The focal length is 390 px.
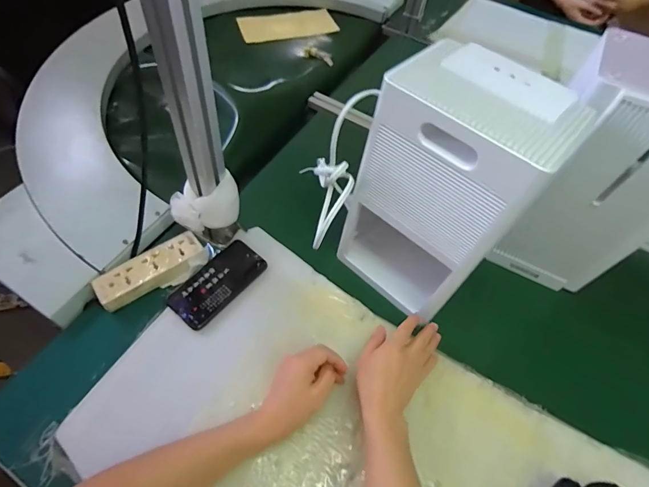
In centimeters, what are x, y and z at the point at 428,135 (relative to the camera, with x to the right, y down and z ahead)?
(10.9, -11.5, 41.7)

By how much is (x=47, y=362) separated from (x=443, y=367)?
58.6 centimetres

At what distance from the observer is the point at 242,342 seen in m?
0.576

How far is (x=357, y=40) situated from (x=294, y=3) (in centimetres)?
22.3

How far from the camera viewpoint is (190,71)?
0.394 meters

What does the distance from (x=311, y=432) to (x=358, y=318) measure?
18.3cm

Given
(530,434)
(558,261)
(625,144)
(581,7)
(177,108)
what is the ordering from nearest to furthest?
1. (177,108)
2. (625,144)
3. (530,434)
4. (558,261)
5. (581,7)

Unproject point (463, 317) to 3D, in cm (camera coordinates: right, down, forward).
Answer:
(34.8, 18.6, 99.4)

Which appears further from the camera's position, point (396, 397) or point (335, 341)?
point (335, 341)

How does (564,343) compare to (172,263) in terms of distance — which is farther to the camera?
(564,343)

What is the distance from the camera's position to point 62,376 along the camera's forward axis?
20.92 inches

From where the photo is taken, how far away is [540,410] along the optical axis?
569mm

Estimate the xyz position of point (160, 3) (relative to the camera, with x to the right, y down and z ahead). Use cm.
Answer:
(-14.8, -21.5, 33.8)

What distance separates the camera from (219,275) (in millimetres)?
612

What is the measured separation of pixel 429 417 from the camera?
541 millimetres

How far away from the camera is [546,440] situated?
1.758 ft

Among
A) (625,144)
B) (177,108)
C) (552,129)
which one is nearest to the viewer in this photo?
(552,129)

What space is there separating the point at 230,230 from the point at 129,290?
0.606 feet

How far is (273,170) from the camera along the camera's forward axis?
83.7 cm

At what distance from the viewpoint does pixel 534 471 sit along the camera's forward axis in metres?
0.507

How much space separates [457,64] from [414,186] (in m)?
0.140

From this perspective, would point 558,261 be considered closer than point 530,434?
No

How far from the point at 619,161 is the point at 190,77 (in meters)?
0.518
